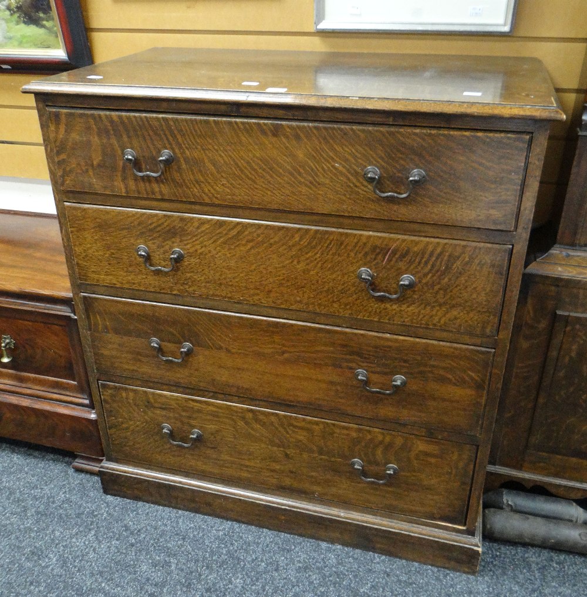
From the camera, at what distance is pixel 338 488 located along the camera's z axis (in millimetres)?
1533

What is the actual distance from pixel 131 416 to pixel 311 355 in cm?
57

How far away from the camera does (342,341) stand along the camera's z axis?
1.32 meters

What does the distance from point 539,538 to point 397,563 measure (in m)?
0.37

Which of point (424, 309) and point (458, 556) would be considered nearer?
point (424, 309)

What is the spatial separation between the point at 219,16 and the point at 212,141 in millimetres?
640

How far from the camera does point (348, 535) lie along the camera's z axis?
5.16ft

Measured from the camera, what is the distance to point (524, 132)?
3.41 feet

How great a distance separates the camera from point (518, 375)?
4.76ft

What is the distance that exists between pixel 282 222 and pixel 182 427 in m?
0.67

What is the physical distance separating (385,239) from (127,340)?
71cm

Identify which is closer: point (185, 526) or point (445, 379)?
point (445, 379)

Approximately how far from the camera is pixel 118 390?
1.57 m

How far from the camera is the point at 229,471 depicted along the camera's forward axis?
1612 mm

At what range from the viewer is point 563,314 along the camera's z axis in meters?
1.34

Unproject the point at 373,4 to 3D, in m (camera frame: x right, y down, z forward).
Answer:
(0.20, -0.74, 1.51)

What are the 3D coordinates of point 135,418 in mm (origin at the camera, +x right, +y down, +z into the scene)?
(-428, 326, 1612)

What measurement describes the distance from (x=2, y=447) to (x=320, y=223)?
1.37 m

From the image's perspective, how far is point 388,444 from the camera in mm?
1425

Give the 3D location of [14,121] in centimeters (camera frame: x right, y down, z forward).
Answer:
(-91, -58, 194)
